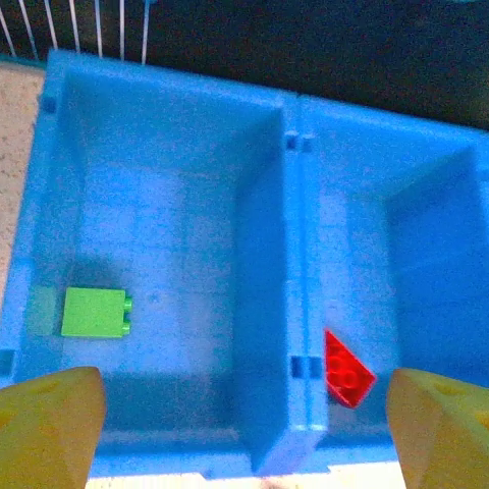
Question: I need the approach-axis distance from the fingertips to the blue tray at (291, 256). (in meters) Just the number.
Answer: 0.132

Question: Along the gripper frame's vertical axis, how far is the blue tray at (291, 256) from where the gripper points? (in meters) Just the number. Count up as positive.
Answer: -0.036

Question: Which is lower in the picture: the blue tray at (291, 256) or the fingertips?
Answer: the fingertips

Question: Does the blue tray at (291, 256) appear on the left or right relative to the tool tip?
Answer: right

